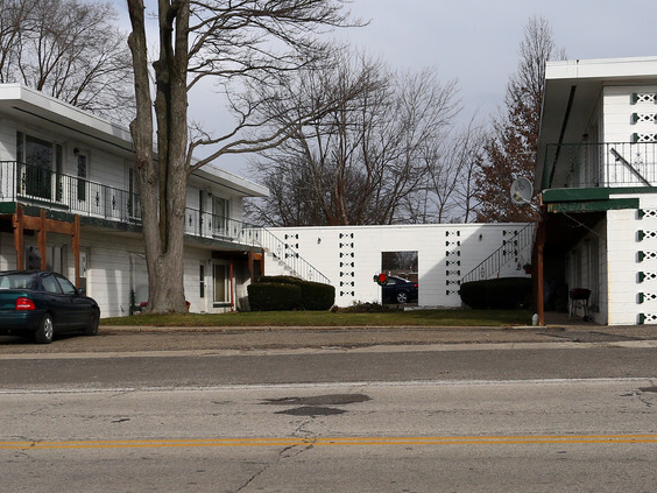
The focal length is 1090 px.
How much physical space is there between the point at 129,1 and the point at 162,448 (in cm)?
2183

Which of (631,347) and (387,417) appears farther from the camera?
(631,347)

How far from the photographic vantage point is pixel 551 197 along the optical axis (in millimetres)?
22146

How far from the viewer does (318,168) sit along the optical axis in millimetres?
56777

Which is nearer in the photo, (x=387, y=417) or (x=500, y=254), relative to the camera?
(x=387, y=417)

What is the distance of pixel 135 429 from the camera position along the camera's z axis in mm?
9993

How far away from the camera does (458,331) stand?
69.1 feet

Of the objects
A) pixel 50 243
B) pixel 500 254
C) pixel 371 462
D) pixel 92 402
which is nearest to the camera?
pixel 371 462

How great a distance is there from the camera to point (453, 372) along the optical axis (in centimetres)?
1382

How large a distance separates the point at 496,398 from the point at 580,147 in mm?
19451

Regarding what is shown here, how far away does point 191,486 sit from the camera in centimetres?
748

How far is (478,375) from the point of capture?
43.7 feet

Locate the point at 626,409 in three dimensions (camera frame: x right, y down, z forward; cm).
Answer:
(273, 149, 1012)

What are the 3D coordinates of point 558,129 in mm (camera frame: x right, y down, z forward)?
(6697, -3392, 31570)

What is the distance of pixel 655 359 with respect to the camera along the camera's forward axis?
47.5 feet

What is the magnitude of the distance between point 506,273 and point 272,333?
2065 centimetres

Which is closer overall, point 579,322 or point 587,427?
point 587,427

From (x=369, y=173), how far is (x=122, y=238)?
23235 mm

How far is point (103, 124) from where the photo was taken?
32693mm

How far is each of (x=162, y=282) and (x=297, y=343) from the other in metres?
11.3

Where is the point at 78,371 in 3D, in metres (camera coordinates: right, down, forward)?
(-3.51, 1.74, 15.60)

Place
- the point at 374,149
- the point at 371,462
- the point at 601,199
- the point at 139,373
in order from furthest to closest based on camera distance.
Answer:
the point at 374,149, the point at 601,199, the point at 139,373, the point at 371,462

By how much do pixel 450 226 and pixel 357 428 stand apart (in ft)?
108
